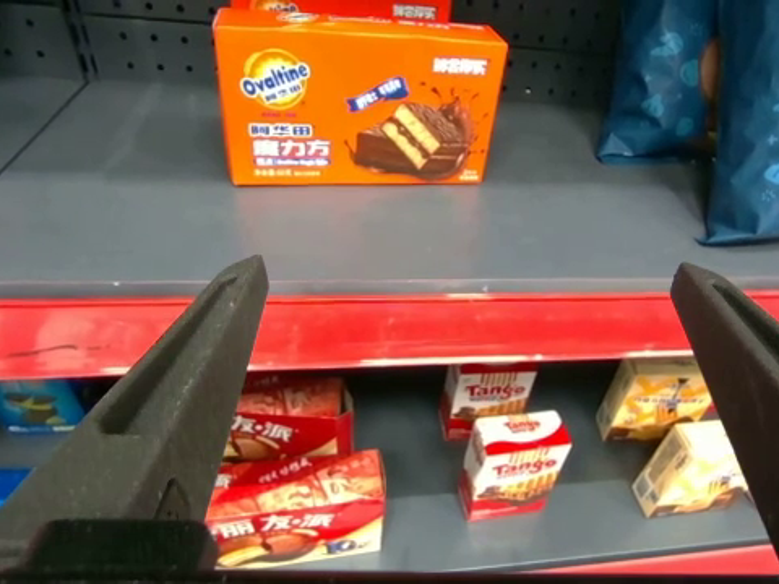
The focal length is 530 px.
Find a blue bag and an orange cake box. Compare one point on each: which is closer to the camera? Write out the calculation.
Blue bag: pixel (659, 124), depth ~ 43.0 cm
Orange cake box: pixel (361, 96), depth ~ 32.4 cm
Compare the depths: 32.4 < 43.0
Closer to the camera: orange cake box
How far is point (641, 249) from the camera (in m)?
0.344
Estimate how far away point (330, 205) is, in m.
0.342
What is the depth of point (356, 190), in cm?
36.0
